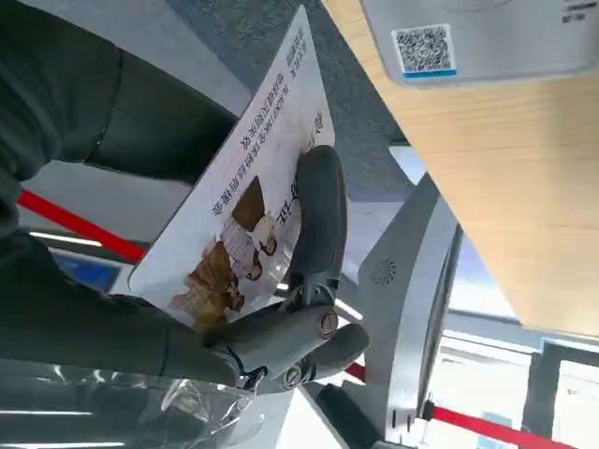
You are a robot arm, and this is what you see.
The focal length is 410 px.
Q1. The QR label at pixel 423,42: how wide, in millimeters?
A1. 21 millimeters

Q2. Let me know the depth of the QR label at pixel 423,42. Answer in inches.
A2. 6.1 inches

